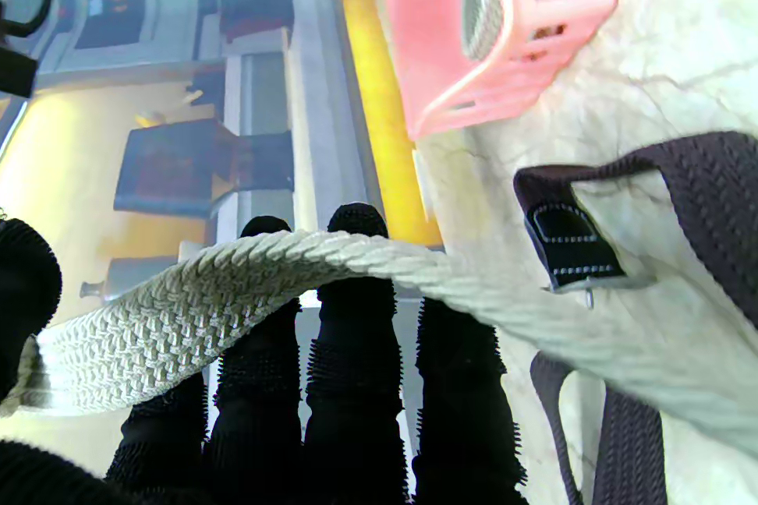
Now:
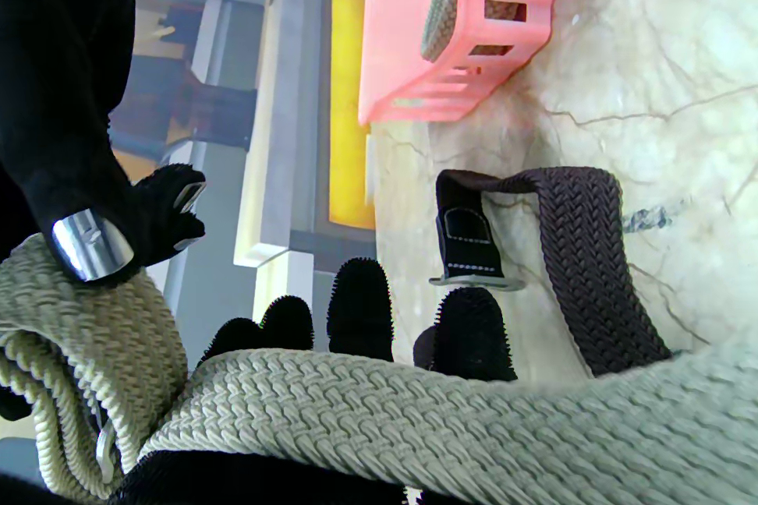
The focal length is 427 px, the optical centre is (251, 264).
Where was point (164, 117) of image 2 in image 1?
[205, 175]
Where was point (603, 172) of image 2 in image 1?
[736, 133]
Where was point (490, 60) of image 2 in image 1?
[550, 42]
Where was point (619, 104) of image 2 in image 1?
[736, 51]
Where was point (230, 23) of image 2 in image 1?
[253, 75]
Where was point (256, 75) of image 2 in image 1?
[288, 116]
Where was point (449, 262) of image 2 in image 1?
[554, 268]
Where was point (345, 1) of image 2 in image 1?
[360, 28]
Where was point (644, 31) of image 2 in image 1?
out of view
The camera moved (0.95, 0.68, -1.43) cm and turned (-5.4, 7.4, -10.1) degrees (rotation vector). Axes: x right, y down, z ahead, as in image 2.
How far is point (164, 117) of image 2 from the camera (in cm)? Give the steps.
Match in image 1: (205, 175)
Lens distortion: small
Corrected for the turn = (205, 175) rotated by (5.4, -7.4, 10.1) degrees = (167, 118)
Parallax in x = 167 - 164 = 3 px, too small to triangulate
Estimated depth: about 59.3 cm
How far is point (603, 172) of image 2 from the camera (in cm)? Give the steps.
Match in image 1: (736, 133)
Lens distortion: too large to triangulate
Estimated depth: about 17.7 cm
